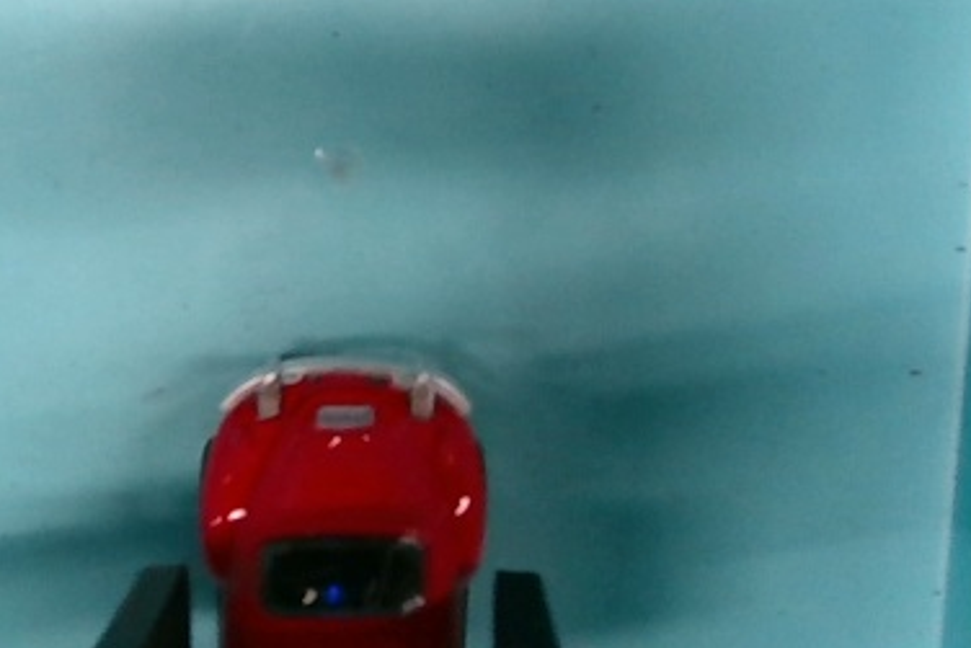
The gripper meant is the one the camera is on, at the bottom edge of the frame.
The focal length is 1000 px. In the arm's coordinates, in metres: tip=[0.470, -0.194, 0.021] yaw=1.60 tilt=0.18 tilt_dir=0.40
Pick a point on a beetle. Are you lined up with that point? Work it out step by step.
Beetle: at (339, 633)
Spot straight below the gripper: (346, 628)
Offset right in the picture ≈ -0.001 m
Offset up in the picture ≈ 0.013 m
Picture right, in the arm's axes = (cos(yaw), sin(yaw)) = (cos(1.60), sin(1.60)) = (-0.029, 1.000)
Picture up, in the arm's axes = (-sin(yaw), cos(yaw)) = (-1.000, -0.029)
Move = offset right × picture right + offset up × picture up = -0.001 × (-0.029, 1.000) + 0.013 × (-1.000, -0.029) = (-0.013, -0.001) m
Target = tip + move = (0.470, -0.194) + (-0.013, -0.001) = (0.457, -0.195) m
Length of the move = √((-0.013)² + (-0.001)²) = 0.013 m
Lined up (within 0.02 m)? 0.013 < 0.02, so yes
